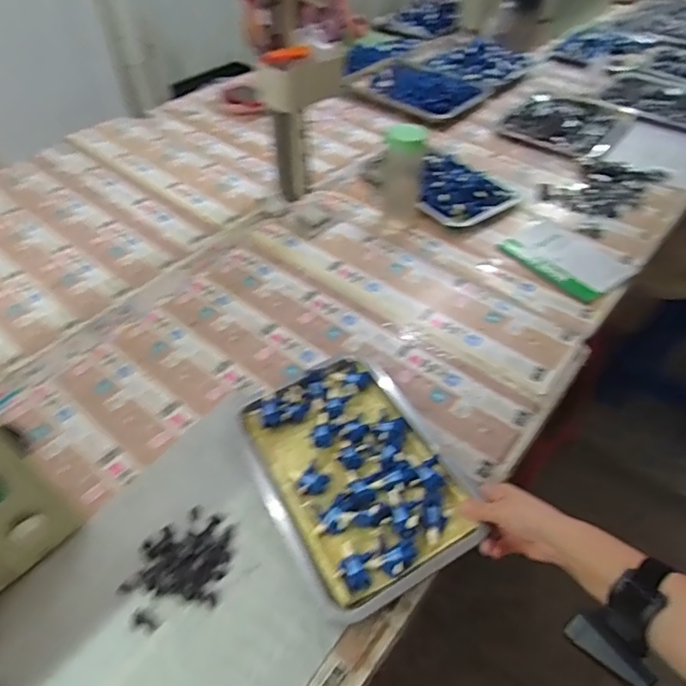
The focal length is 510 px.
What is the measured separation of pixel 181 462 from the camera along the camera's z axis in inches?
25.25

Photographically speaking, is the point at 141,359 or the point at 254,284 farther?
the point at 254,284

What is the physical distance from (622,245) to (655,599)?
0.711 m

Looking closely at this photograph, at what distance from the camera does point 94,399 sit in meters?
0.709

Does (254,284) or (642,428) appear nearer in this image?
(254,284)

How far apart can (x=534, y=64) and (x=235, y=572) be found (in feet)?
4.819

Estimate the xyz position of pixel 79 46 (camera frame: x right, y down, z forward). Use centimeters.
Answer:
(-89.9, -101.0, 174.5)

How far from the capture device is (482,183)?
100.7 cm

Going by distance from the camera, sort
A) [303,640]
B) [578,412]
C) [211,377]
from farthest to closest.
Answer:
[578,412] > [211,377] > [303,640]

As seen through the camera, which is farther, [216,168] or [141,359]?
[216,168]

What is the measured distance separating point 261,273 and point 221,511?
16.31 inches

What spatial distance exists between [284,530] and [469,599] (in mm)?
722

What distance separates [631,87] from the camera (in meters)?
1.304

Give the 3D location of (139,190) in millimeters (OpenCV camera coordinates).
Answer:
(-414, -311, 1041)

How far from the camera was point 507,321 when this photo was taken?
2.565 feet

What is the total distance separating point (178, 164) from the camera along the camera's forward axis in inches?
42.84

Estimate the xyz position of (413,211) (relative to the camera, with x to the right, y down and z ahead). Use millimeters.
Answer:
(135, -252, 984)

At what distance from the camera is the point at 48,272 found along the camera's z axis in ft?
2.927

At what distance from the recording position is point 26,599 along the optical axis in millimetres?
527

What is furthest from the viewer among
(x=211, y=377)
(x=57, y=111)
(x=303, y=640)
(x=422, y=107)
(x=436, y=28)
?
(x=57, y=111)

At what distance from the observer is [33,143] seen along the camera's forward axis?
1.857 meters

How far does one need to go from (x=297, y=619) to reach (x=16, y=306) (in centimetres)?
67.4

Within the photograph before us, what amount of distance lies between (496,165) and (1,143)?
1735 mm
